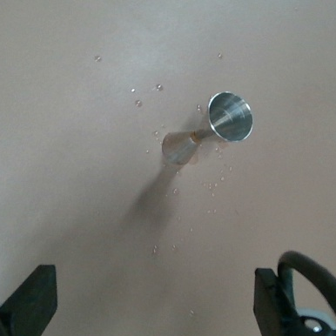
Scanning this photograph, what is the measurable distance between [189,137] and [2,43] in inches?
8.74

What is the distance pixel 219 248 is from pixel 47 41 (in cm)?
31.0

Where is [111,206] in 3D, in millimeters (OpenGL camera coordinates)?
(-60, -41, -365)

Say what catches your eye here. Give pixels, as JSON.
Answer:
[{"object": "jigger", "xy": [211, 122]}]

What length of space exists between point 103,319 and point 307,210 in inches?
12.05

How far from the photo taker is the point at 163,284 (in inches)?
14.56

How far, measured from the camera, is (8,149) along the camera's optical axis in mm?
337

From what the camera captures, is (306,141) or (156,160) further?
(306,141)

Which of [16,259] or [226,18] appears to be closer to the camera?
[16,259]

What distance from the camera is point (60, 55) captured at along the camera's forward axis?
37.7cm

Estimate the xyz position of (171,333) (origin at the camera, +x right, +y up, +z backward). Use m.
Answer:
(0.004, -0.176, -0.363)

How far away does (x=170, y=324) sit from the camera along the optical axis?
1.195 feet

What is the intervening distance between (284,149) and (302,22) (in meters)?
0.238

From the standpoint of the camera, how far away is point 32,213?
33.4cm

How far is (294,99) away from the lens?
1.660ft

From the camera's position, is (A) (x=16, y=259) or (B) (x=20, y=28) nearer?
(A) (x=16, y=259)

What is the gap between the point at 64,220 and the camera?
1.129 ft

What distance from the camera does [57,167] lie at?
352 millimetres
